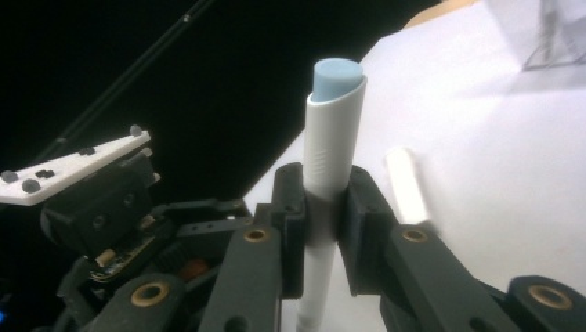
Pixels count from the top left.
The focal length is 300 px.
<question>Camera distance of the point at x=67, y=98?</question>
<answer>97.1 cm</answer>
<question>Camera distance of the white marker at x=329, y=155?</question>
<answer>7.8 cm</answer>
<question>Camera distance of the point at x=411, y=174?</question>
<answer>24.2 cm</answer>
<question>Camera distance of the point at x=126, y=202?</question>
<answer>17.3 cm</answer>
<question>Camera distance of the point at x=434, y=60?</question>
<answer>38.5 cm</answer>
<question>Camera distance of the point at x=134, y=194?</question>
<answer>17.8 cm</answer>
